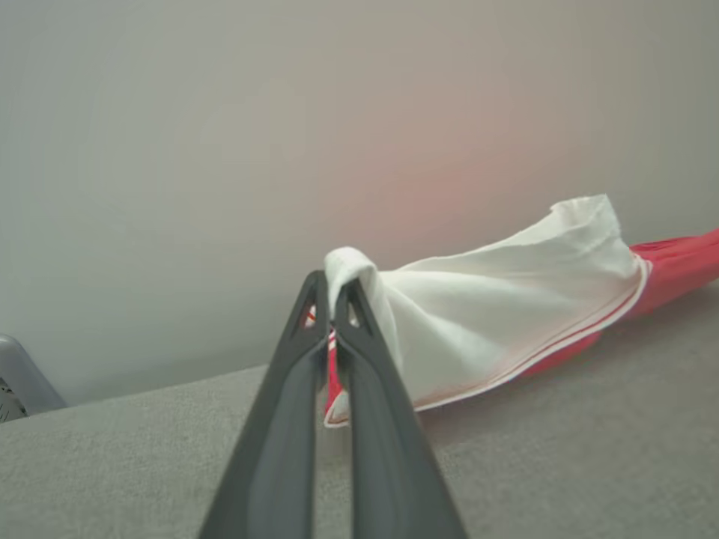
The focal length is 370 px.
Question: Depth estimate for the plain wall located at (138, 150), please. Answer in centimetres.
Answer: 33.5 centimetres

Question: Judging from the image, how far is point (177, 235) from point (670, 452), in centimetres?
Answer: 43.3 centimetres

